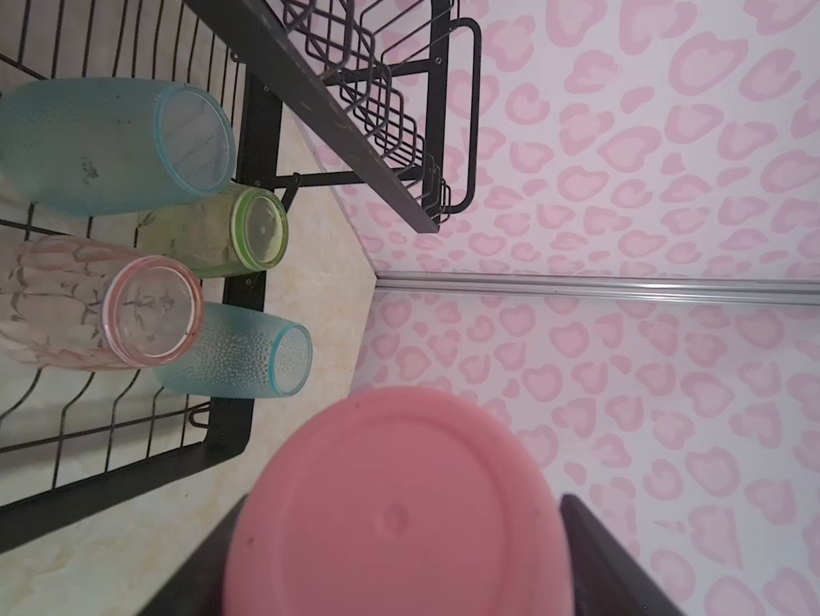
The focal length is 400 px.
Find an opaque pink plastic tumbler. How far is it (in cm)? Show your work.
Position in the image: (399, 542)
Opposite edges: (239, 517), (560, 517)
Span in the image = 560 − 239 = 321 px
True span ≈ 5.6 cm
Depth = focal length × true span ÷ span in the image = 400 × 5.6 ÷ 321 = 7.0 cm
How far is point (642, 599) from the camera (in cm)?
6.4
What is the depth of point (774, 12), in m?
0.402
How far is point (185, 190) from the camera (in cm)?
22.7
